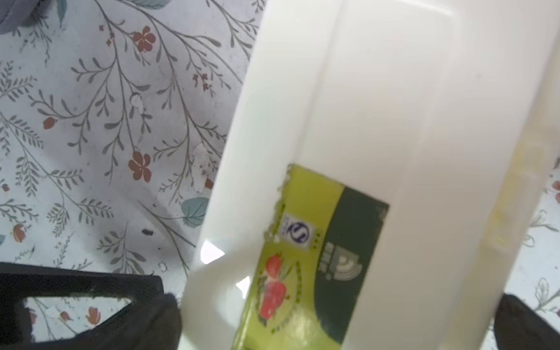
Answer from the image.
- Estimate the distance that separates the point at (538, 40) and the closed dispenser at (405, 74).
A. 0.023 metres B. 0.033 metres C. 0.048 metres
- B
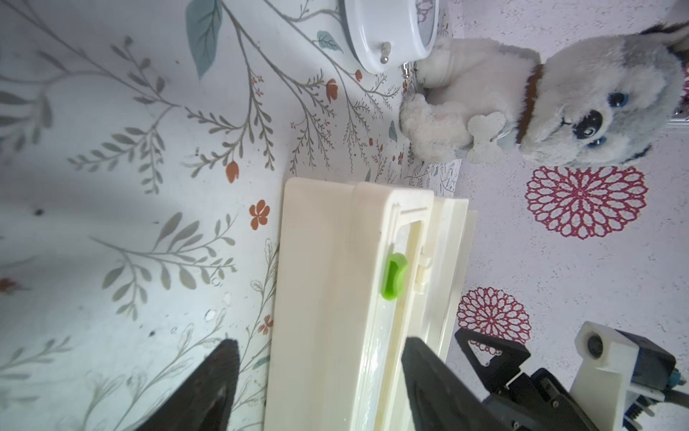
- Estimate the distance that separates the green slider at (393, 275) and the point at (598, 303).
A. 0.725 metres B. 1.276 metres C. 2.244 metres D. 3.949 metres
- A
